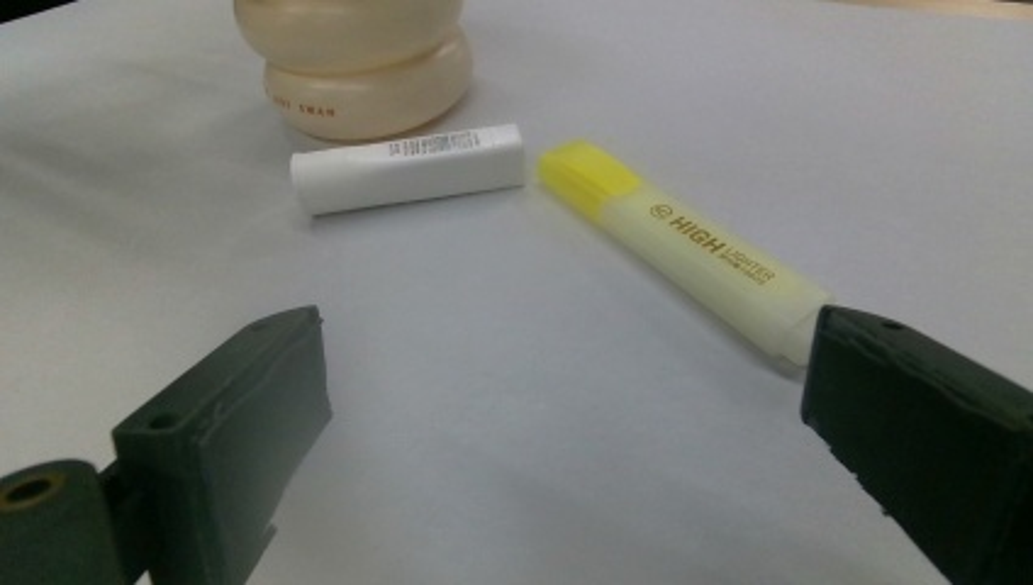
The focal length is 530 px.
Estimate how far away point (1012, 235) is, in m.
0.174
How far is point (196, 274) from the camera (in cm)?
19.2
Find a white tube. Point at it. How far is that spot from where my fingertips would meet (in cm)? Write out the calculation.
Where the fingertips would meet: at (557, 322), depth: about 11.2 cm
White tube: at (408, 166), depth: about 19.8 cm
Ahead = object depth - fingertip depth = 19.8 - 11.2 = 8.6 cm
Right of the fingertips: about -4.9 cm
Down from the fingertips: about -5.3 cm
Total distance = sqrt(ahead^2 + right^2 + down^2) = sqrt(8.6^2 + (-4.9)^2 + (-5.3)^2) = 11.2 cm
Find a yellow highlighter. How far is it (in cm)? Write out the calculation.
Position in the image: (680, 252)
Edge pixels: (664, 273), (702, 217)
Size in the image = sqrt((702 - 664)^2 + (273 - 217)^2) = 68 px
Real size: about 2.2 cm
Distance from the camera = focal length * real size / size in the image = 530 * 2.2 / 68 = 17.1 cm
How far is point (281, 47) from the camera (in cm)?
21.3
